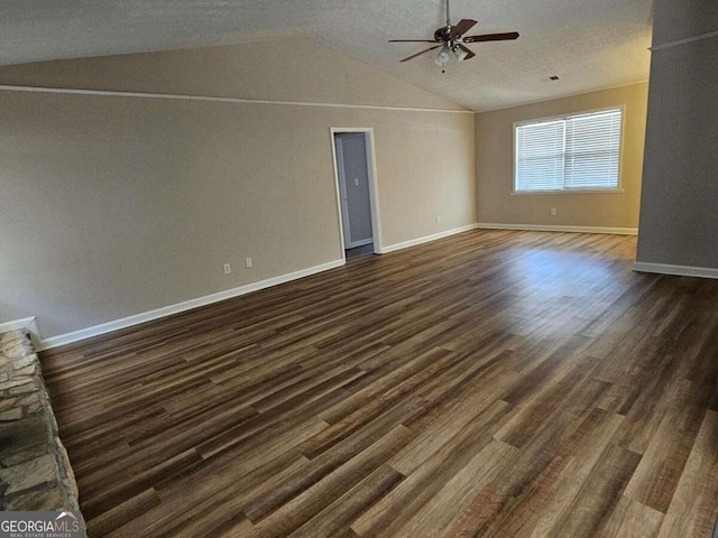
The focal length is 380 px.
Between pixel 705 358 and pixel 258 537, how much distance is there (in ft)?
9.65

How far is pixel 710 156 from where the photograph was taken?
156 inches

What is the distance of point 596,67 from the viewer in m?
5.65

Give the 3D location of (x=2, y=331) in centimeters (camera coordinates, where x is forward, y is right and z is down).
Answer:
(360, -334, 58)

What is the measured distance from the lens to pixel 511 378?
8.26 feet

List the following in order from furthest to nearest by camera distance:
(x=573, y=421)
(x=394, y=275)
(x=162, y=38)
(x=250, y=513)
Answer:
1. (x=394, y=275)
2. (x=162, y=38)
3. (x=573, y=421)
4. (x=250, y=513)

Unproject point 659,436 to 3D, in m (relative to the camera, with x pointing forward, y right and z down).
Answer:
(1.89, 1.48, 0.83)

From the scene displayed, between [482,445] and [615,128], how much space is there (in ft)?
22.1

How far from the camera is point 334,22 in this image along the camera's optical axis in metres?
4.72

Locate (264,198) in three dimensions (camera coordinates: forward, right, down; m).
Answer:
(5.20, -1.28, -0.95)

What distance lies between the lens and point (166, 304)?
14.8ft

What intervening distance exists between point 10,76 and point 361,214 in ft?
18.0

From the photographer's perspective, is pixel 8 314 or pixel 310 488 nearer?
pixel 310 488

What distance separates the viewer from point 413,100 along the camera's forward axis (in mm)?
6930

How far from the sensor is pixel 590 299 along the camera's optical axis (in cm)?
380

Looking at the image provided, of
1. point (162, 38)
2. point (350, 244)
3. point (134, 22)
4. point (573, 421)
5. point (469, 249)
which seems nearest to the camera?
point (573, 421)

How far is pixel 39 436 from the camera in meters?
2.00

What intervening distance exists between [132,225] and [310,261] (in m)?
2.39

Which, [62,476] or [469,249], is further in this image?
[469,249]

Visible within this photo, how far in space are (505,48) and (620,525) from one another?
18.0ft

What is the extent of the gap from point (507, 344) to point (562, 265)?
2719 mm

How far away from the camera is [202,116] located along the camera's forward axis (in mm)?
4594

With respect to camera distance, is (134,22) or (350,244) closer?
(134,22)
